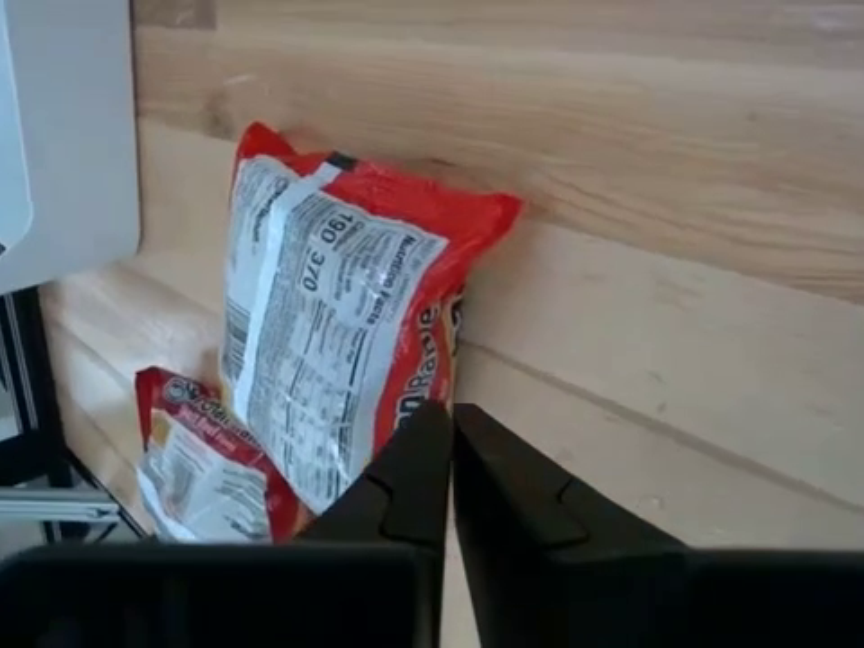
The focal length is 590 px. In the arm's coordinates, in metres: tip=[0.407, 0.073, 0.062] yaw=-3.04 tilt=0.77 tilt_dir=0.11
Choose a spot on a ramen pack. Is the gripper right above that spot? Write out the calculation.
Ramen pack: at (344, 306)
Going straight down, the gripper lands at: (617, 329)
Gap right in the image: about -0.064 m
Gap up in the image: about 0.001 m
Image right, in the arm's axes = (cos(yaw), sin(yaw)) = (cos(-3.04), sin(-3.04)) = (-0.995, -0.101)
Image up, in the arm's axes = (-sin(yaw), cos(yaw)) = (0.101, -0.995)
Move = gap right * image right + gap up * image up = -0.064 * (-0.995, -0.101) + 0.001 * (0.101, -0.995) = (0.064, 0.005) m
New position = tip + move = (0.407, 0.073) + (0.064, 0.005) = (0.471, 0.078) m
Distance to move = sqrt(0.064^2 + 0.005^2) = 0.064 m
Lined up (within 0.02 m)? 0.064 >= 0.02, so no
